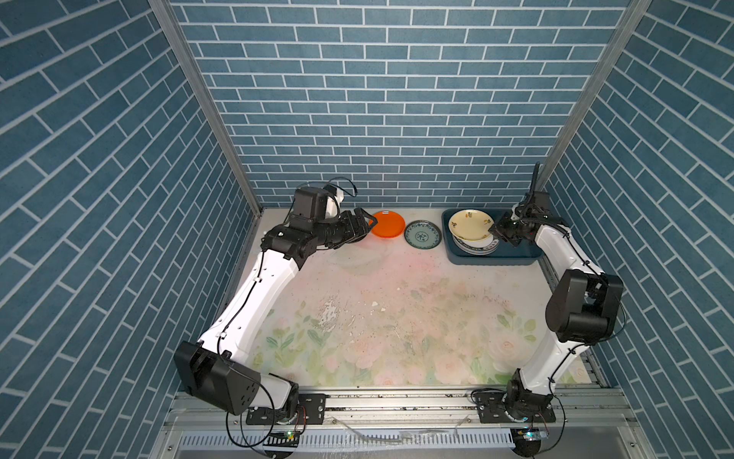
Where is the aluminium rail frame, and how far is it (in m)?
(606, 425), 0.739 m
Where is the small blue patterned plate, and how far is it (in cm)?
(420, 234), 115.3 cm
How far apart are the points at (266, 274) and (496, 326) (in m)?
0.751
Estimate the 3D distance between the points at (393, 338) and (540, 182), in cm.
86.1
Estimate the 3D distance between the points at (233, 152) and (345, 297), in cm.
68.2
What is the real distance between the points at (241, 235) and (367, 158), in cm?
60.5
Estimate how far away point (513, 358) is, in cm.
84.8
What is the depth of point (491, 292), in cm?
98.3
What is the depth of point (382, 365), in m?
0.829
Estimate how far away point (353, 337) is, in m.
0.882
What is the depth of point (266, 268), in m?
0.483
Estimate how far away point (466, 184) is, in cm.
119.0
